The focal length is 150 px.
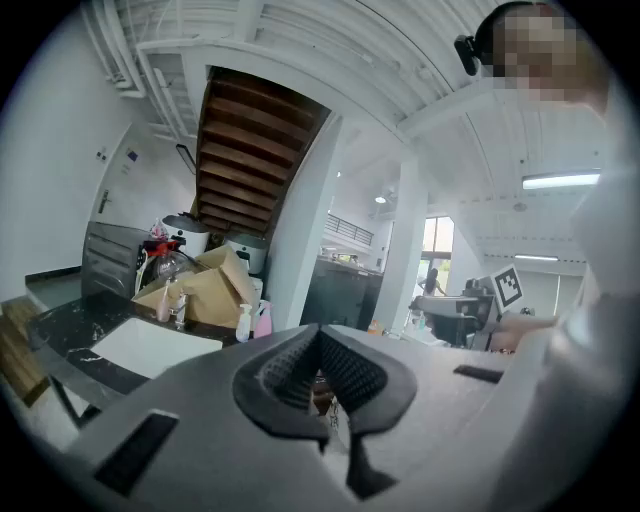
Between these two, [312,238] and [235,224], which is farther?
[235,224]

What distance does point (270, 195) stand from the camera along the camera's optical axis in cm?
217.8

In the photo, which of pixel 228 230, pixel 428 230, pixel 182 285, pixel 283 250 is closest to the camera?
pixel 182 285

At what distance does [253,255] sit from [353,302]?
1190mm

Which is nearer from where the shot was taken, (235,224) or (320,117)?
(320,117)

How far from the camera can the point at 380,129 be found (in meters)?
1.204

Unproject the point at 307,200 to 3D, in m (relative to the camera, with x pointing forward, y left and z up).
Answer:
(1.378, 0.104, 0.504)

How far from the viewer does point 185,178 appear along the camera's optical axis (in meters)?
2.683

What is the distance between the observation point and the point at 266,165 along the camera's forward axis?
173.6 cm

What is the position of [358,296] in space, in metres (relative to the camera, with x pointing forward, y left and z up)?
(1.375, -0.381, -0.410)

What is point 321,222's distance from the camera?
1090 millimetres

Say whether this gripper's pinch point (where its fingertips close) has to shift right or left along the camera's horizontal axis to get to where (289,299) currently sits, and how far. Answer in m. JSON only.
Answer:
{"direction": "left", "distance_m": 0.223}

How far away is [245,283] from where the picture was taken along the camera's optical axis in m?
0.827

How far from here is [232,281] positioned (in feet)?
2.039

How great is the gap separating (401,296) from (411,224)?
68.2 centimetres

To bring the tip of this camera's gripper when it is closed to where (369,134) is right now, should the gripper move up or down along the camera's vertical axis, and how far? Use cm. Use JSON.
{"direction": "up", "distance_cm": 132.7}

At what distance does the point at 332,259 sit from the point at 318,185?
0.645 m

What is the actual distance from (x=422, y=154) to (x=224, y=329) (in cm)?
242.6

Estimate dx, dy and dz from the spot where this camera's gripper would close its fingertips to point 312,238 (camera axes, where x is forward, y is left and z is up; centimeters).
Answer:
(95.6, 5.0, 16.1)

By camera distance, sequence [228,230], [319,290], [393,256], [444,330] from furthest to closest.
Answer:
[228,230] → [393,256] → [319,290] → [444,330]

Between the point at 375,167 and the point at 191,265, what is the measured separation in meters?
2.307

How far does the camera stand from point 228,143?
1440mm

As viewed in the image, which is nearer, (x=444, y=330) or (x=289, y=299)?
(x=444, y=330)

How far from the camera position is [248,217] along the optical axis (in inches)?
99.63

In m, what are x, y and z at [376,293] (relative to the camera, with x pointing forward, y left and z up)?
(1.509, -0.616, -0.426)

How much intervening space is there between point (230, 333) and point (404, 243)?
4.935 ft

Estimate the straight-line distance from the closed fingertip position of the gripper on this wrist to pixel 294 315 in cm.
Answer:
101.1
